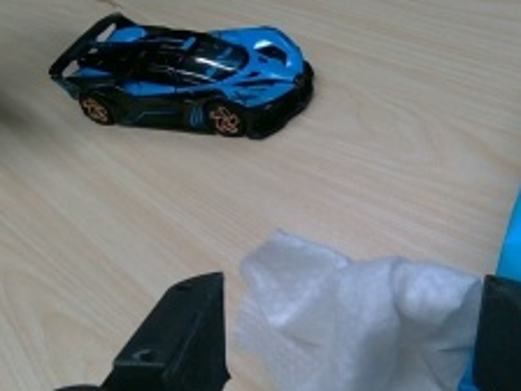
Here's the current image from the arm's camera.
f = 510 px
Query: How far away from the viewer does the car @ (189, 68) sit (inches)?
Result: 10.6
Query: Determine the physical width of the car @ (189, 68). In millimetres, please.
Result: 57
